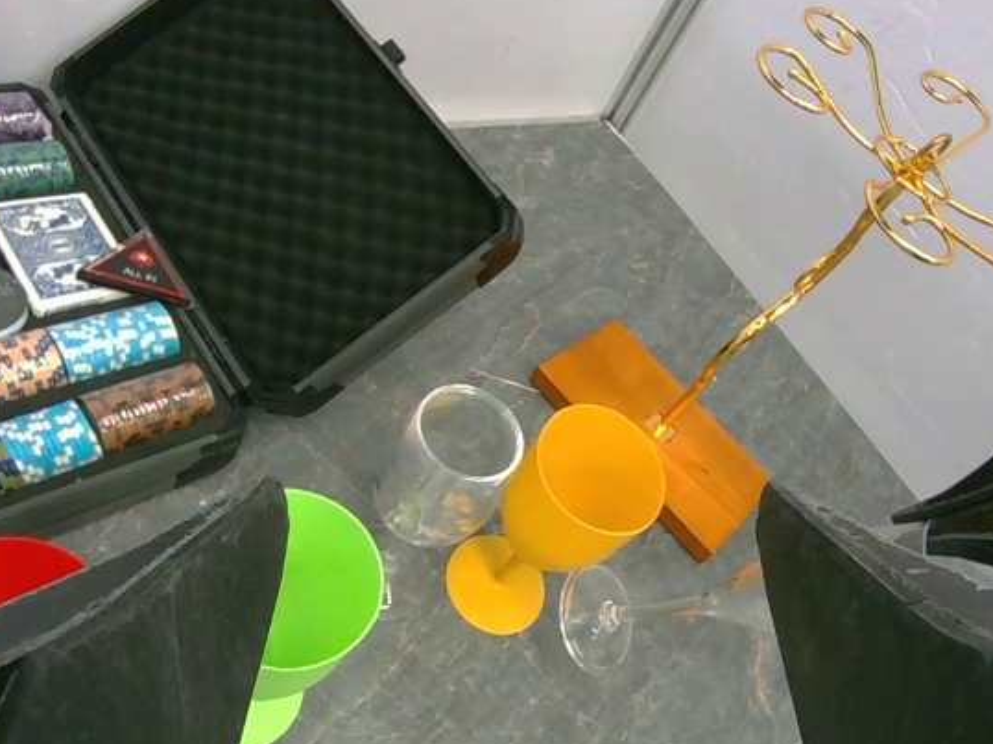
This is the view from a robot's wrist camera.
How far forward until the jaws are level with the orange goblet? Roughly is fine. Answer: 193mm
